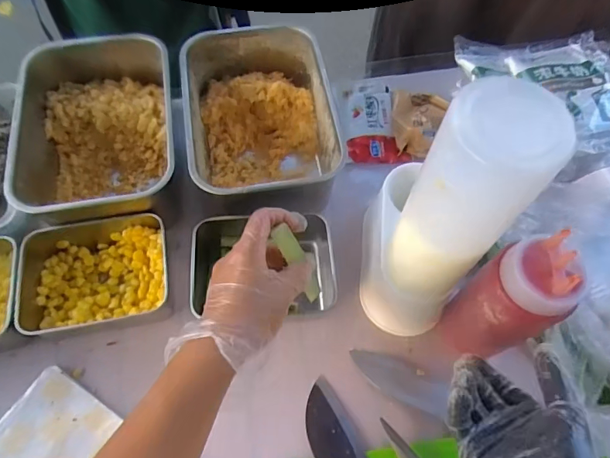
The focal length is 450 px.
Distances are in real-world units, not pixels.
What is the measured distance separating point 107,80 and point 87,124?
6.6 cm

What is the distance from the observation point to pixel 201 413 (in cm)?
28.8

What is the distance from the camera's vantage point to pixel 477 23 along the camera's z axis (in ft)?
2.481

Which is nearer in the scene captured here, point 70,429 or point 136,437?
point 136,437

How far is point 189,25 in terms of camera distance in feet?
2.250

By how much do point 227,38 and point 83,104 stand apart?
0.600 ft

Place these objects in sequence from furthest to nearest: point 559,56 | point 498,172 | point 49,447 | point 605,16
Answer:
point 605,16 > point 559,56 > point 49,447 > point 498,172

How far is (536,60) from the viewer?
54.9 cm

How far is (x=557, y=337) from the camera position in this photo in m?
0.403

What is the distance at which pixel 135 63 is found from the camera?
552 millimetres

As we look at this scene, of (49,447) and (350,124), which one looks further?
(350,124)

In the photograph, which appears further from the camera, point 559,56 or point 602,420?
point 559,56

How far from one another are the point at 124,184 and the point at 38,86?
5.54 inches

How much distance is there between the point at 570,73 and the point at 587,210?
200mm

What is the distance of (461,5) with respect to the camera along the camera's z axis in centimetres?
74.0

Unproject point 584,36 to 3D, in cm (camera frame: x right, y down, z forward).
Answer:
(34.7, -23.9, 56.1)

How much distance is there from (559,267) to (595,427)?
5.70 inches

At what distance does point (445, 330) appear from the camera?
1.452ft

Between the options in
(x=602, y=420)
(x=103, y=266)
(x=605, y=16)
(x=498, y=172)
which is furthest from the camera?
(x=605, y=16)

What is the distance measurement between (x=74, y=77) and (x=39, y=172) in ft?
0.468

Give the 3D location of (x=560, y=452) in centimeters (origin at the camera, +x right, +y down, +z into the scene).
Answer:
(15.9, 13.9, 28.1)

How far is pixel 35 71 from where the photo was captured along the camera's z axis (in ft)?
1.645

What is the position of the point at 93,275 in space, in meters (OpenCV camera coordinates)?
(-0.224, 0.049, 0.478)
